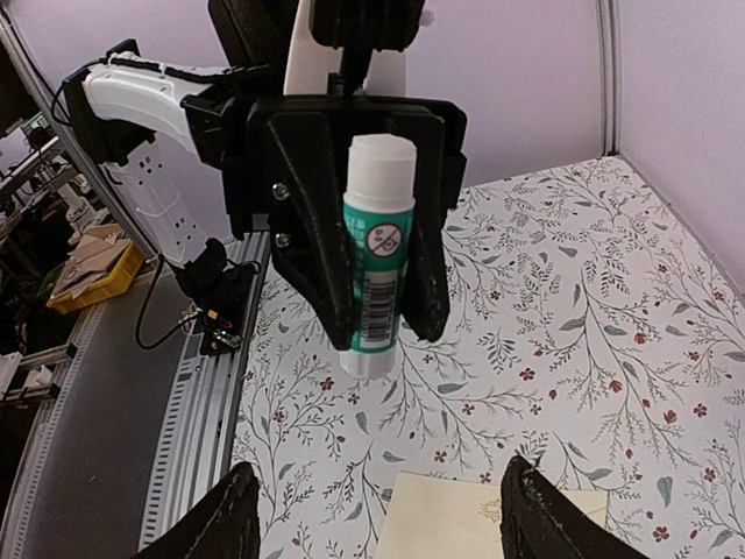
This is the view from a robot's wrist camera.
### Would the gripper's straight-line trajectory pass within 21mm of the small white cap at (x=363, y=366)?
Yes

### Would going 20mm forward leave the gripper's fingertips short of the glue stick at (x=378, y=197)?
Yes

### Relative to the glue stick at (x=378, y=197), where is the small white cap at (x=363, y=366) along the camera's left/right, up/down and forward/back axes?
4mm to the left / 48mm down / 28mm forward

